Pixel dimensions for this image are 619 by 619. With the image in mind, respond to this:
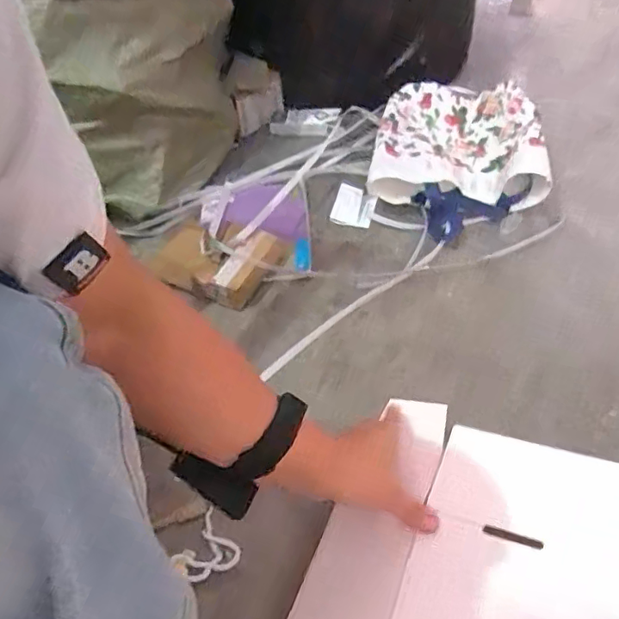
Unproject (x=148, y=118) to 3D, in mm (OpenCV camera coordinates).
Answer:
(-262, -320, 987)

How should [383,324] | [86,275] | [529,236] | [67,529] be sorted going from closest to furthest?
[67,529] < [86,275] < [383,324] < [529,236]

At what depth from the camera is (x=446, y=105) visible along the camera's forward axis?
1071 mm

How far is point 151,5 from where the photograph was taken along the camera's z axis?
91.2 cm

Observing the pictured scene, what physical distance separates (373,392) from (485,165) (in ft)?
1.621

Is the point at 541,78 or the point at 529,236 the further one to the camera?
the point at 541,78

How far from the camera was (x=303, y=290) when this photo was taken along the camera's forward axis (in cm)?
82.3

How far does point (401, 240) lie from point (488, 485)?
1.666 feet

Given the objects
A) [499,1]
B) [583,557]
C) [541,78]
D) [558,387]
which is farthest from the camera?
[499,1]

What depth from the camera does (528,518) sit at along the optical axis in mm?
445

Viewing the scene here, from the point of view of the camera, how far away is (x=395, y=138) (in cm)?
98.9

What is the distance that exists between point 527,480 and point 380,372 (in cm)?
29.3

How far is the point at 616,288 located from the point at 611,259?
0.063 meters

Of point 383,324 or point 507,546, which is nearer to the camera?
point 507,546

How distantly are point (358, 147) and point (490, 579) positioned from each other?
0.831 metres

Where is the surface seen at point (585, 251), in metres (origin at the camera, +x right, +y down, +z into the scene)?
(0.420, -0.087, 0.793)

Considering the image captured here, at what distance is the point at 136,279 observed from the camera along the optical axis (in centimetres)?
34.8

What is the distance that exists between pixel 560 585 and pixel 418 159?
2.376 feet

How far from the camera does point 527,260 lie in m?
0.808

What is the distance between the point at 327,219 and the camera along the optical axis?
953mm

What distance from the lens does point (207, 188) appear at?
1.021 meters

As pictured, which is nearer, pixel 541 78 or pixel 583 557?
pixel 583 557

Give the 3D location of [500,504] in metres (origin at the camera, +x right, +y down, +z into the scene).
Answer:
(0.169, 0.170, 0.459)
